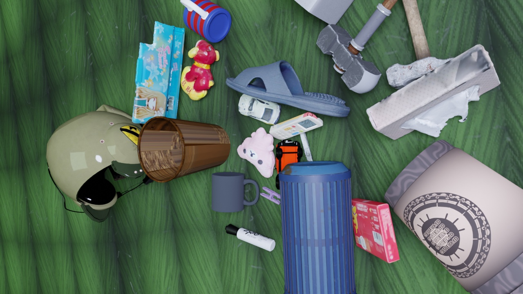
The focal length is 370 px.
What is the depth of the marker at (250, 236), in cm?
82.8
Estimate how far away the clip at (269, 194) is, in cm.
79.7
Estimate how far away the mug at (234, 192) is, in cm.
82.1
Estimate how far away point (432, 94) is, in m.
0.543
